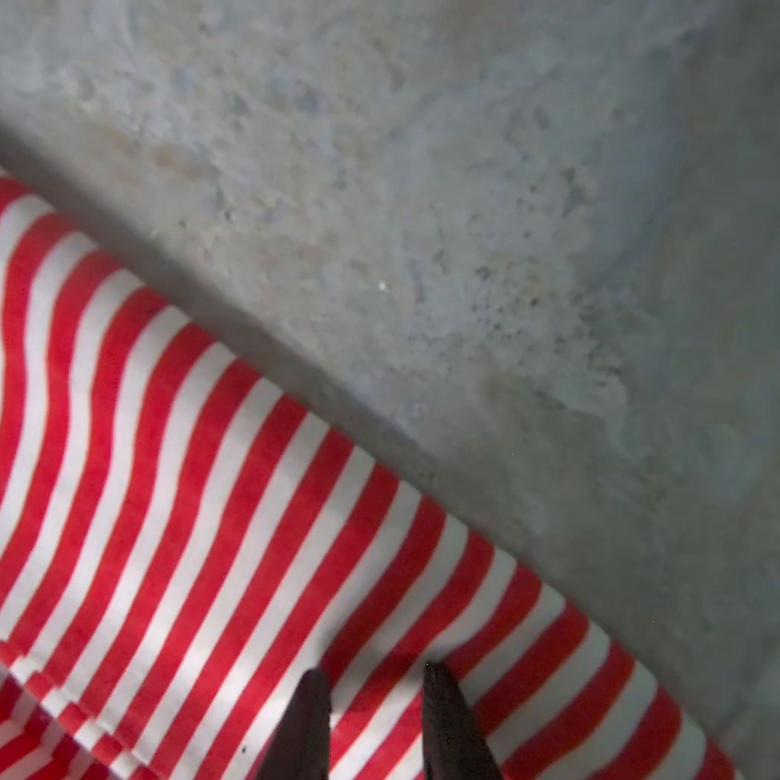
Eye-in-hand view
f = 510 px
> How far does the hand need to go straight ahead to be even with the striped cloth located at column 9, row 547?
0.018 m.
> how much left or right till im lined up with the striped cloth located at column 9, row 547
Left by 0.071 m.
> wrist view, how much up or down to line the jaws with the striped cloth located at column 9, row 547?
Up by 0.018 m.
